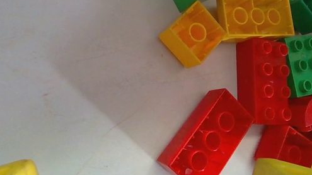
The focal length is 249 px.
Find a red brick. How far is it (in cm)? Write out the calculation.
Position in the image: (206, 140)
Opposite edges: (185, 121), (230, 155)
Size in pixels = √((230 - 185)² + (155 - 121)²) = 56 px
Real size ≈ 3.6 cm
Distance = focal length × real size / size in pixels = 249 × 3.6 / 56 = 16.0 cm
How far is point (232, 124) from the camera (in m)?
0.164
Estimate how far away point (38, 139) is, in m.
0.145
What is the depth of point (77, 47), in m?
0.159
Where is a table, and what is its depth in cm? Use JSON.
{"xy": [34, 55], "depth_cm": 15.0}
